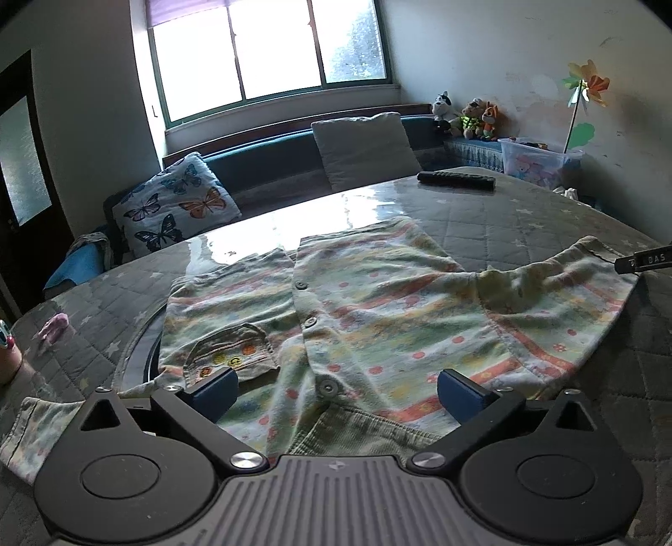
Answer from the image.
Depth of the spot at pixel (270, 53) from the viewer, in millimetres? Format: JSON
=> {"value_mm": 1994}
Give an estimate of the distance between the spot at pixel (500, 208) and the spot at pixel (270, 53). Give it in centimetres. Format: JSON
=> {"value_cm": 258.8}
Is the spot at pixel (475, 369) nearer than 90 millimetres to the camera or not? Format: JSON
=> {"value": false}
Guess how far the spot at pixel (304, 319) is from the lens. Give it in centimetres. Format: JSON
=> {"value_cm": 27.4}
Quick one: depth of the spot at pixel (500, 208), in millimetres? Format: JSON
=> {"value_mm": 433}
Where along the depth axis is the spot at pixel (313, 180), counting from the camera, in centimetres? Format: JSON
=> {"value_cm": 178.6}
